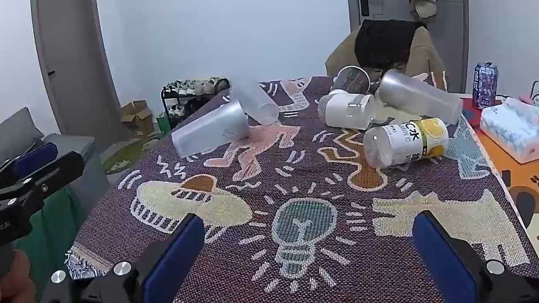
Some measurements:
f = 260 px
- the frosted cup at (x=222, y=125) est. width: 7.0 cm
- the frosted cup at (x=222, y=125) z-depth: 50.1 cm
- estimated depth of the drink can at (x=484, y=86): 53.1 cm
